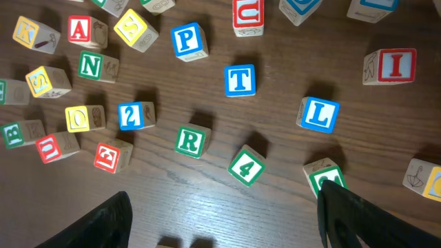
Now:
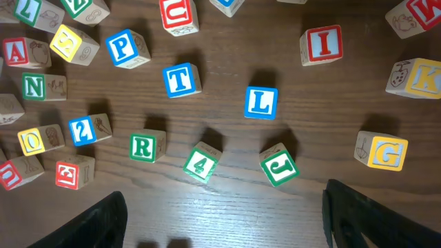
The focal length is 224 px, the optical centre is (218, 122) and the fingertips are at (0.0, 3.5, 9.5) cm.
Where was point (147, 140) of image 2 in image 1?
[196, 135]
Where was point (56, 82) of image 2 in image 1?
[111, 64]
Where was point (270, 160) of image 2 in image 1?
[319, 174]
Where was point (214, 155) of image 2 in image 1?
[261, 160]
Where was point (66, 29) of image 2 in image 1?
[133, 14]
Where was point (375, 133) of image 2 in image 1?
[431, 164]
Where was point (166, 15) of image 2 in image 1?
[237, 14]
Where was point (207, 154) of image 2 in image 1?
[255, 158]
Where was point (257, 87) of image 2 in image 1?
[318, 99]
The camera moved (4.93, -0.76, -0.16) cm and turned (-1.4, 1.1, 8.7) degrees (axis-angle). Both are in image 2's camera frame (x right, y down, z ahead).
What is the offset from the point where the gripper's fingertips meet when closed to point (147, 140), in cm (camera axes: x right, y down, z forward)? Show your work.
Same point in image 1: (196, 135)
Lens distortion: small
With the camera's turn undone = (196, 135) rotated by (1.4, -1.1, -8.7) degrees = (194, 133)
Shift in x = 194 - 147 = 47 px
Pixels from centre = 194 - 218 = -24 px
Depth = (focal length · move right - pixels from centre · move ahead) / shift = (224 · 4.93 - (-24) · (-0.16)) / 47 = (1104.32 - 3.84) / 47 = 1100.48 / 47 = 23.4 cm
Right of the camera = (x - centre x) · depth / focal length = (147 - 218) · 23.4 / 224 = -7.4 cm
Down from the camera = (y - centre y) · depth / focal length = (140 - 122) · 23.4 / 224 = 1.9 cm
From the fingertips = (right, down, depth) - fingertips = (-7.4, 1.9, 23.4) - (0.0, 3.5, 9.5) = (-7.4, -1.6, 13.9) cm
Would the fingertips close on that exact spot? no
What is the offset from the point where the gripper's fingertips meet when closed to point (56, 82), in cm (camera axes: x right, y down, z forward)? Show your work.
Same point in image 1: (111, 64)
Lens distortion: small
With the camera's turn undone = (111, 64) rotated by (1.4, -1.1, -8.7) degrees = (97, 75)
Shift in x = 97 - 56 = 41 px
Pixels from centre = 97 - 218 = -121 px
Depth = (focal length · move right - pixels from centre · move ahead) / shift = (224 · 4.93 - (-121) · (-0.16)) / 41 = (1104.32 - 19.36) / 41 = 1084.96 / 41 = 26.5 cm
Right of the camera ≈ -19.4 cm
Down from the camera ≈ -4.8 cm
From the fingertips = (right, down, depth) - fingertips = (-19.4, -4.8, 26.5) - (0.0, 3.5, 9.5) = (-19.4, -8.3, 17.0) cm
Would the fingertips close on that exact spot? no
